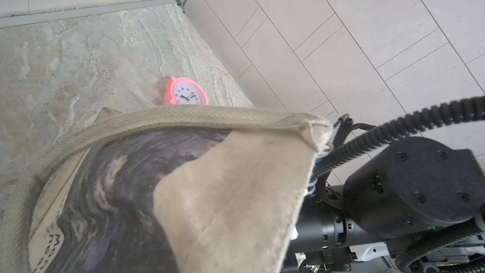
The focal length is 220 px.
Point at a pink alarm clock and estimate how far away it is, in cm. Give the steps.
Pixel: (186, 97)
Endpoints: (164, 90), (204, 90)
Size in pixels = 204 − 164 = 40 px
Physical size ≈ 10.3 cm
Distance from the camera = focal length × physical size ÷ size in pixels = 220 × 10.3 ÷ 40 = 56.6 cm
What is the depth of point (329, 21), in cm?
57.2
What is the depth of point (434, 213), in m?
0.14
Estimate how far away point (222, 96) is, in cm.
65.6
